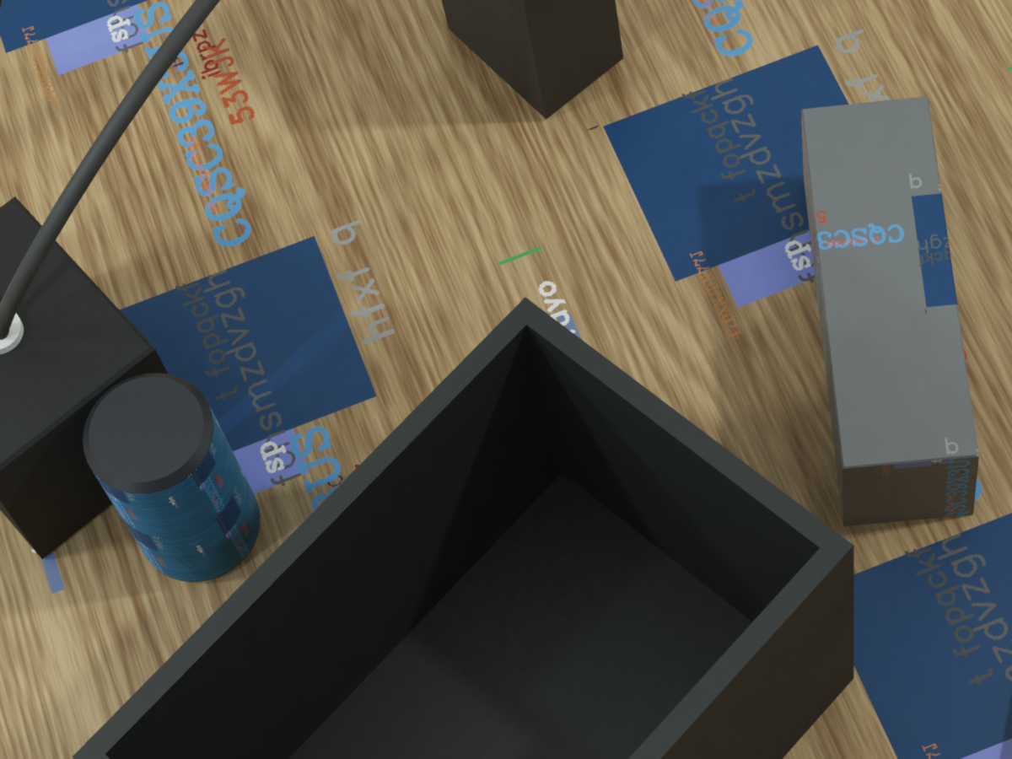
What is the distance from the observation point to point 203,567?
4.418 ft

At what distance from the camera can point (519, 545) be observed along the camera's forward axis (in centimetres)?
135.1

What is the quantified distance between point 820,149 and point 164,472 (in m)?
0.384

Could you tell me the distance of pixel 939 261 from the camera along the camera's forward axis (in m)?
1.318

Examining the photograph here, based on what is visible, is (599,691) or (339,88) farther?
(339,88)

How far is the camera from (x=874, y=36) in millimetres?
1470

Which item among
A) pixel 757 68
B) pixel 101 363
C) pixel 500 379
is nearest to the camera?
pixel 500 379

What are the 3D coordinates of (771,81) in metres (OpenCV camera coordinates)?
(0.151, -0.169, 1.465)

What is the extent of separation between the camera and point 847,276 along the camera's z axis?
1.320m

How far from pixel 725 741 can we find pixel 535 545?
0.672 feet

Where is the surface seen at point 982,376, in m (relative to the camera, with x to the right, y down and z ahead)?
(0.253, -0.002, 1.366)

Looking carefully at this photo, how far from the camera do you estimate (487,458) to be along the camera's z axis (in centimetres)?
127.8

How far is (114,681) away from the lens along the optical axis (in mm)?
1346

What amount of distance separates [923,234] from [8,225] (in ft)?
1.566

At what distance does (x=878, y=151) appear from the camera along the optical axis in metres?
1.352

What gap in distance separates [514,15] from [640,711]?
381 millimetres

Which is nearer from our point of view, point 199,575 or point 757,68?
point 199,575
